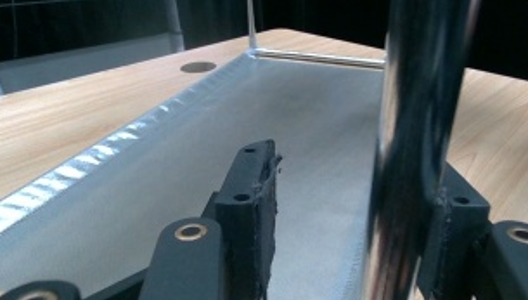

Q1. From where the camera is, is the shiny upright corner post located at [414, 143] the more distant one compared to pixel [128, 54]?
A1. Nope.

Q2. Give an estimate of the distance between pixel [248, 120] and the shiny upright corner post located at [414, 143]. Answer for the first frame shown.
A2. Estimated: 32.7 cm.

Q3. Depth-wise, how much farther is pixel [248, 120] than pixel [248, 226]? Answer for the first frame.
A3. Pixel [248, 120] sits 31.0 cm further back.

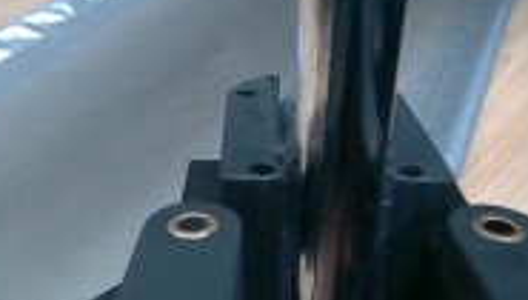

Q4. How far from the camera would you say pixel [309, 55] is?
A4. About 6.8 cm.

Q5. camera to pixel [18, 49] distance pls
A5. About 35.1 cm from the camera.

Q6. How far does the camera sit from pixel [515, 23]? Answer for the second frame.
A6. Approximately 38.0 cm.

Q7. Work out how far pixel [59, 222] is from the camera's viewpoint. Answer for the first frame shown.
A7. The depth is 26.5 cm.

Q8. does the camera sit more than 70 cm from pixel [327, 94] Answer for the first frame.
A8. Nope.

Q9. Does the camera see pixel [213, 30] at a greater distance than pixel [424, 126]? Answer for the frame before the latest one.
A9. Yep.

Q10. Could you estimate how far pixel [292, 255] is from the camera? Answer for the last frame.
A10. That's 8.4 cm.

